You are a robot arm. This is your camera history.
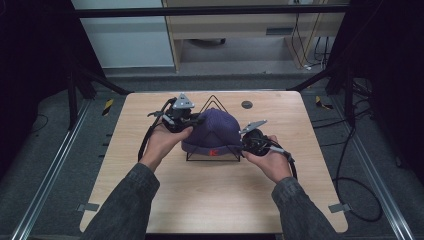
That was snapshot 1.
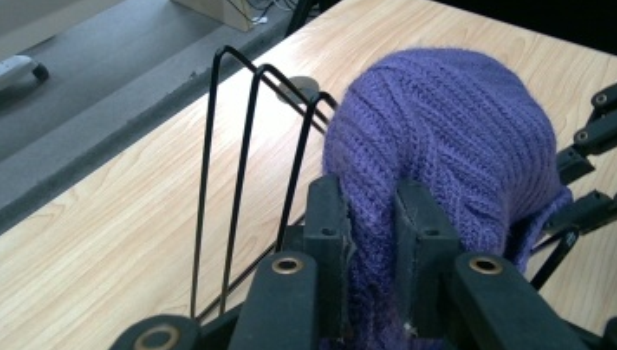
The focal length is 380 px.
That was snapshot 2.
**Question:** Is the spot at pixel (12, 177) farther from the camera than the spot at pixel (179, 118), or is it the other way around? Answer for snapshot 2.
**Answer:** The spot at pixel (12, 177).

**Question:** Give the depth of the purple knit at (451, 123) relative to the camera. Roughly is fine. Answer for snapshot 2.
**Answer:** 107 mm.

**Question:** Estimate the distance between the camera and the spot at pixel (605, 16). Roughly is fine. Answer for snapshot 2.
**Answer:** 981 mm.

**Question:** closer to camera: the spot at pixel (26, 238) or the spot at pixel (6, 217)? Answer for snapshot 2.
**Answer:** The spot at pixel (26, 238).

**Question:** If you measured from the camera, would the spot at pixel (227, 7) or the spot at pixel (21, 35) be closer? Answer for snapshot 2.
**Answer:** The spot at pixel (21, 35).

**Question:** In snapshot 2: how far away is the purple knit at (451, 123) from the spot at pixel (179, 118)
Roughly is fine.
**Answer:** 366 mm.

